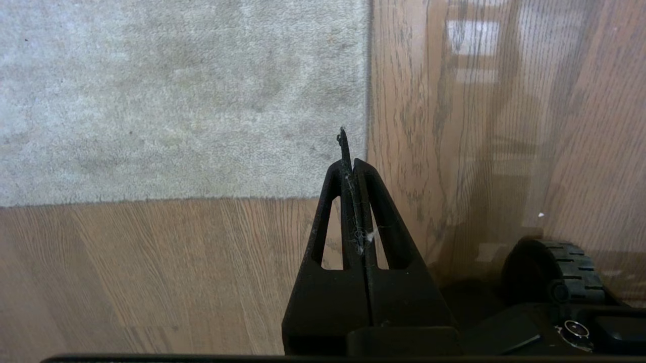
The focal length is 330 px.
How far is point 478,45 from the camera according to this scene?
1.372ft

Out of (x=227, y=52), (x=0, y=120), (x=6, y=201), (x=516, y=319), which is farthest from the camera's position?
(x=6, y=201)

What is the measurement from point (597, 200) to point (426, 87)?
13.21 inches

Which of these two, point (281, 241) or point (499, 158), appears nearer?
point (499, 158)

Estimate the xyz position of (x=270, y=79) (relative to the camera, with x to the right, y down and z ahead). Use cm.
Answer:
(-7.0, -14.0, 43.1)

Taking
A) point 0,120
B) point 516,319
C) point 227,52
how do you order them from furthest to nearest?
point 0,120 > point 227,52 > point 516,319

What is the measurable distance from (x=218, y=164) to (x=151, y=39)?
0.183 m

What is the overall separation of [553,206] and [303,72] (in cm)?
44.0

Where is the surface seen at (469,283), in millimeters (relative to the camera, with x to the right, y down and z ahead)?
(261, 175, 579)

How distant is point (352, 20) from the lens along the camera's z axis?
1.310 feet

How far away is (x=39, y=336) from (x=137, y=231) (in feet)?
1.303

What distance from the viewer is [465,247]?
0.549 m

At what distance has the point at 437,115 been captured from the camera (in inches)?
18.05

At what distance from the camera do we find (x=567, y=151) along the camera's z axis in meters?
0.474

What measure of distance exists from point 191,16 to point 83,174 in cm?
30.7

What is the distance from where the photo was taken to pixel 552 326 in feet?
1.141

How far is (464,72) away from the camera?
1.420 ft

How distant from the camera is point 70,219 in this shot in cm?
56.0

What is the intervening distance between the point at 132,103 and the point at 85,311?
1.543 feet

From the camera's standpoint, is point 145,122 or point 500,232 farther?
point 500,232

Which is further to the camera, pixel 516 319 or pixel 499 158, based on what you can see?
pixel 499 158

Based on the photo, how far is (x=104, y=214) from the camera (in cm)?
55.1

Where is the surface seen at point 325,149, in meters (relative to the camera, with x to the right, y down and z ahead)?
(0.004, -0.050, 0.463)
